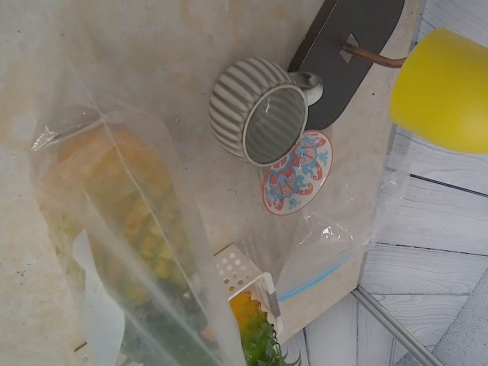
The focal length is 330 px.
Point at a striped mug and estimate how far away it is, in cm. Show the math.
Location: (259, 130)
Opposite edges: (211, 96), (305, 125)
Size in pixels = √((305 − 211)² + (125 − 96)²) = 98 px
Real size ≈ 10.7 cm
Depth = focal length × real size / size in pixels = 330 × 10.7 / 98 = 36.0 cm
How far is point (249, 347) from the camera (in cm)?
50.9
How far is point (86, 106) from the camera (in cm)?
30.3
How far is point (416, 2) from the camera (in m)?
0.480
